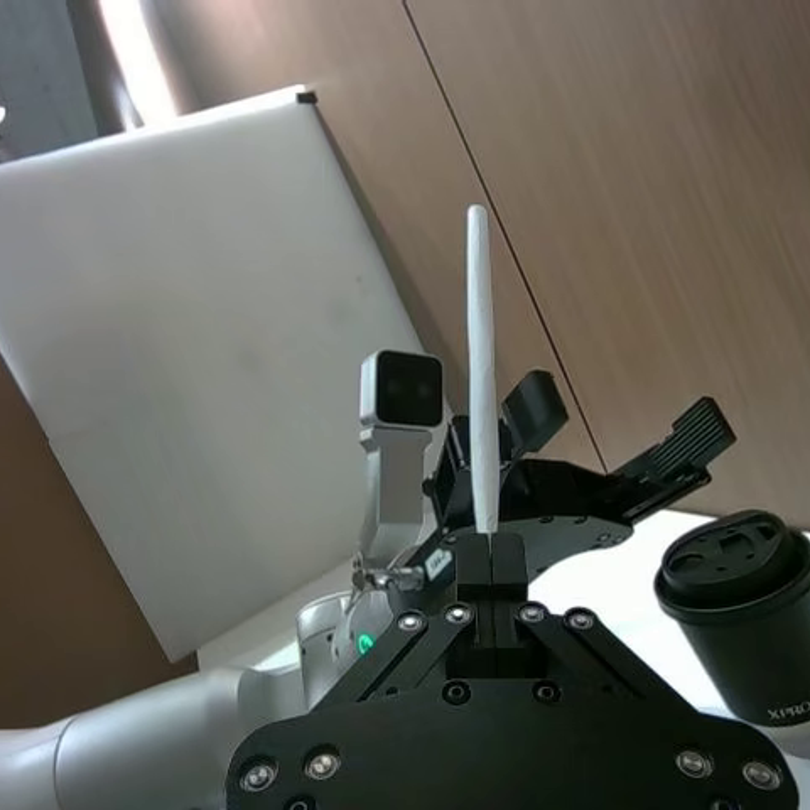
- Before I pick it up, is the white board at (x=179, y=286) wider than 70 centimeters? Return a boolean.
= False
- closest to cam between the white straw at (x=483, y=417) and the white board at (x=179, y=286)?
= white straw
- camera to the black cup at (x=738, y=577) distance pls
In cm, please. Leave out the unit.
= 34.3
